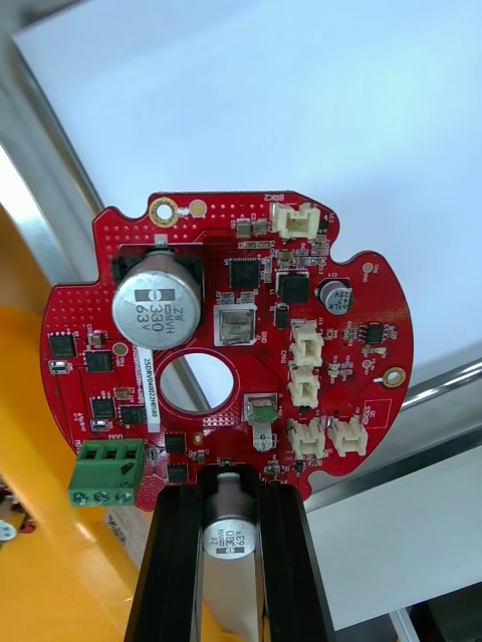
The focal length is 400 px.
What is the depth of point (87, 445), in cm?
10.8
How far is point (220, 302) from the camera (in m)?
0.098
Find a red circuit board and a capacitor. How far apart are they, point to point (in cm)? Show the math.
Red circuit board: pixel (362, 384), depth ~ 10.8 cm
Capacitor: pixel (335, 297), depth ~ 9.6 cm
Gap in the image plane ~ 2.6 cm
Depth gap = 10.8 - 9.6 = 1.2 cm
Total distance = sqrt(gap in the image plane**2 + depth gap**2) = sqrt(2.6**2 + 1.2**2) = 2.9 cm
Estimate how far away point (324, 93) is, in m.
0.159
